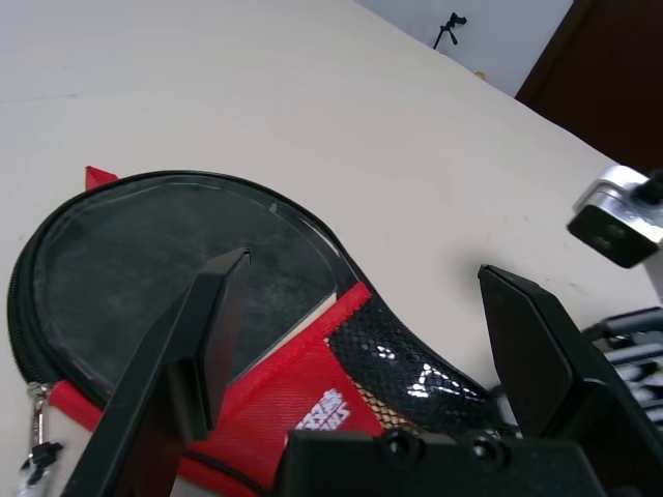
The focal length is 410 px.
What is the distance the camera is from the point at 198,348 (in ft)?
0.262

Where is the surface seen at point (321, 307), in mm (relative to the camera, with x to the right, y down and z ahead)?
(-6, 31, 229)

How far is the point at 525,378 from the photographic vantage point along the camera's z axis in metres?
0.097

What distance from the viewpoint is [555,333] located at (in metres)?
0.089

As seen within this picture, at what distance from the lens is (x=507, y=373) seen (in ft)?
0.351

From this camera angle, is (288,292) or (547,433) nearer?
(547,433)

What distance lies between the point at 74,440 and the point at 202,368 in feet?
0.429

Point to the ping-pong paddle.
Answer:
(154, 258)

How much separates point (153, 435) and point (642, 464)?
0.084 m

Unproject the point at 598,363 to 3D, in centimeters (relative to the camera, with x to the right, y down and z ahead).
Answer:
(5.3, 2.3, 8.1)

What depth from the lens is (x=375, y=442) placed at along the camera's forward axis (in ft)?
0.194

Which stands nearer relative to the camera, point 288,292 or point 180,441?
point 180,441

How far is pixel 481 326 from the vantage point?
0.274 meters

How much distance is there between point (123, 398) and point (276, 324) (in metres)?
0.146

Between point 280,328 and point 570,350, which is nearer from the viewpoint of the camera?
point 570,350

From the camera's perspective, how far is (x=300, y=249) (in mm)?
253

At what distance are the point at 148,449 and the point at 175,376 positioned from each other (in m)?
0.014

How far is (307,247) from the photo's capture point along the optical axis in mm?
255
